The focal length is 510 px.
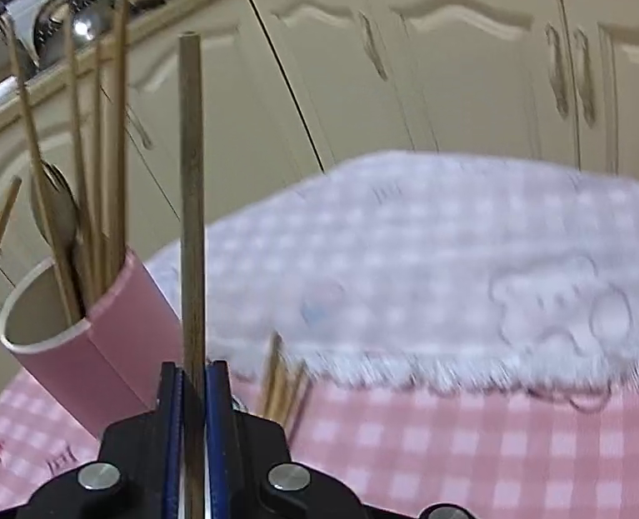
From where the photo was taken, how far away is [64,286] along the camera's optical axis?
0.247 m

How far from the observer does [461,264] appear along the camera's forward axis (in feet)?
1.010

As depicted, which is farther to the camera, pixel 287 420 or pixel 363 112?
pixel 363 112

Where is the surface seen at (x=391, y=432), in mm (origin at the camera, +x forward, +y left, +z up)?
(243, -38, -84)

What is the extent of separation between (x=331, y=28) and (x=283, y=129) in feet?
1.282

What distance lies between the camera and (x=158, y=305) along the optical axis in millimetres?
242

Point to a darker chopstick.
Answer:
(191, 202)

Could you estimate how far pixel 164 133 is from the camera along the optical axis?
1142 mm

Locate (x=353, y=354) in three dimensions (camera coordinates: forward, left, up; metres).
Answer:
(0.284, -0.020, -0.052)

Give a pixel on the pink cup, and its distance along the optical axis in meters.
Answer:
[91,352], 0.204 meters

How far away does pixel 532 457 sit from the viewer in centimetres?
20.8

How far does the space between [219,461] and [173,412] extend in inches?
0.72

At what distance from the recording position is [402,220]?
1.162 feet

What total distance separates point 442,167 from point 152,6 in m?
0.968

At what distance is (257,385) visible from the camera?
28.9 centimetres

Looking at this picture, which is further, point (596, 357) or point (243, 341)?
point (243, 341)

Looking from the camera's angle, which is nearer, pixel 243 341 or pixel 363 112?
pixel 243 341

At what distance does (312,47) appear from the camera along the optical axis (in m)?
1.108

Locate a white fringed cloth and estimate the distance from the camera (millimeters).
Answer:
(524, 302), 269 millimeters

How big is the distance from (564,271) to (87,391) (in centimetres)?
26.0
